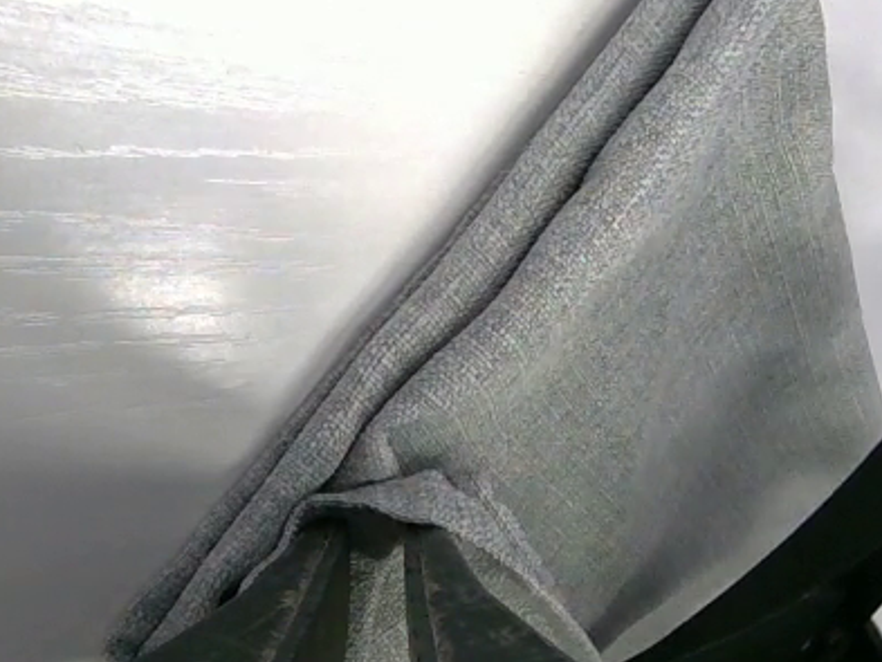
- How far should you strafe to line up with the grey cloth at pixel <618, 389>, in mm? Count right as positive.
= 51
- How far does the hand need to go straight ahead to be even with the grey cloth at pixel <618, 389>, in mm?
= 45
